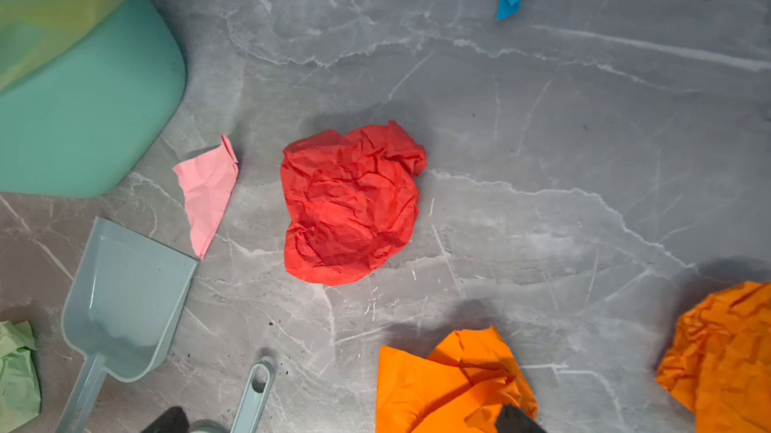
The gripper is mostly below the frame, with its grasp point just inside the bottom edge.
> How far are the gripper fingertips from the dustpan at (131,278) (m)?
0.298 m
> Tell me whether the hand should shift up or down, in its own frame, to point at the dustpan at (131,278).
down
